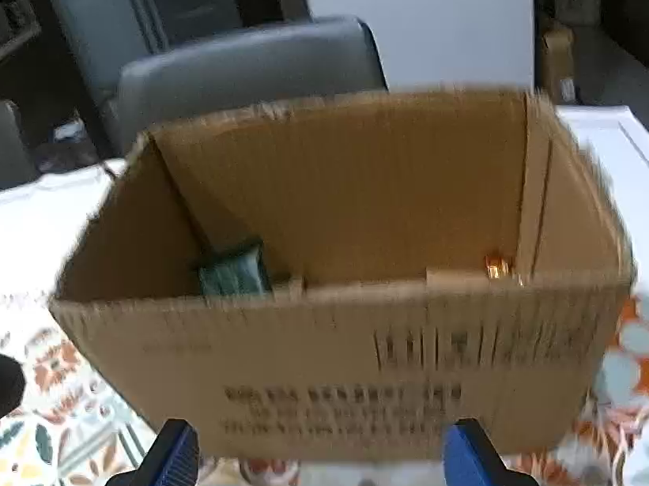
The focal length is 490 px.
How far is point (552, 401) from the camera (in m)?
0.195
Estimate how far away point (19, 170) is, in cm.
72.5
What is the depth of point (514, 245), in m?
0.312
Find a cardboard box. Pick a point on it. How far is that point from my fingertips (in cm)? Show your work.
Where the fingertips would meet: at (325, 429), depth ≈ 12.9 cm
Cardboard box: at (364, 191), depth ≈ 29.4 cm
Ahead = object depth - fingertip depth = 29.4 - 12.9 = 16.5 cm
Right of the fingertips ≈ 2.5 cm
Down from the fingertips ≈ -10.0 cm
Straight-line distance = sqrt(ahead^2 + right^2 + down^2) = sqrt(16.5^2 + 2.5^2 + (-10.0)^2) = 19.5 cm
